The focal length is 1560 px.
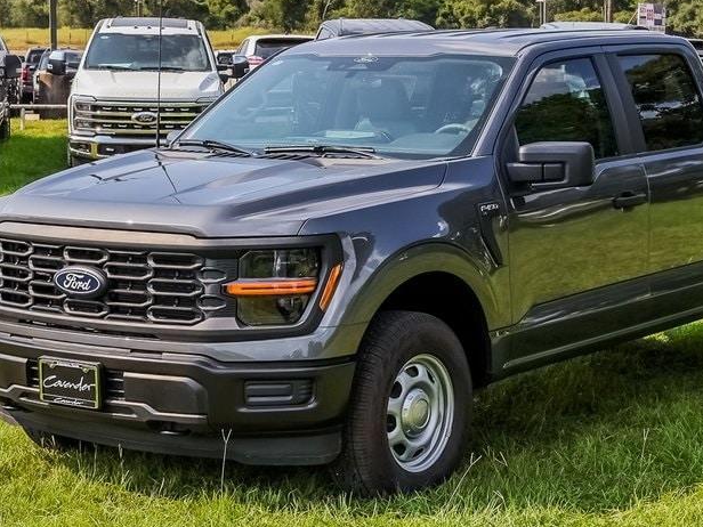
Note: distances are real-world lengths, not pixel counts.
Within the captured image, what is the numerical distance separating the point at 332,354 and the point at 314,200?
1.96 feet

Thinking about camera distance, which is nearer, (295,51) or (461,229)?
(461,229)

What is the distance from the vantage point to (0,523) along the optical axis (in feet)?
18.6

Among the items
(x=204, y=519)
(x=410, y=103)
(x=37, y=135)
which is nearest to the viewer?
(x=204, y=519)

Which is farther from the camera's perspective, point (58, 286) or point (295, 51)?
point (295, 51)

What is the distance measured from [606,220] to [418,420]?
1.50 metres

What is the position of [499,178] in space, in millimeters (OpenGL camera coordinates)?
(606, 349, -6379)

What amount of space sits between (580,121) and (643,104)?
0.57m

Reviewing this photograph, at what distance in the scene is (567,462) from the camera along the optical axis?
644 cm

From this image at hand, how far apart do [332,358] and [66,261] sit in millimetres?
1087

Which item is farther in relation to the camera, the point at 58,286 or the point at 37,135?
the point at 37,135

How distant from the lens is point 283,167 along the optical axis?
246 inches

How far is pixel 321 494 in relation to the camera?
5.94 metres

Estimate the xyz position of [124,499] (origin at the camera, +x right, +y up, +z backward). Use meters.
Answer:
(-0.86, -0.89, -5.95)

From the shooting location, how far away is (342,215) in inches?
223

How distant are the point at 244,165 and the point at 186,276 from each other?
849mm

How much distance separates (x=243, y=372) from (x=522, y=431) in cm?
201

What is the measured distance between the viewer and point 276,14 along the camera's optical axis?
7177 cm

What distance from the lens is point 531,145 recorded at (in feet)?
20.7

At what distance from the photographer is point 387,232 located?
5.78m

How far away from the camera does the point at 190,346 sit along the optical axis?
556cm

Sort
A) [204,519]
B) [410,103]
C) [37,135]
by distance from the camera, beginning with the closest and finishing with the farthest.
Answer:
1. [204,519]
2. [410,103]
3. [37,135]

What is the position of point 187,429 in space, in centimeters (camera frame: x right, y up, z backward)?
(-59, -60, -565)
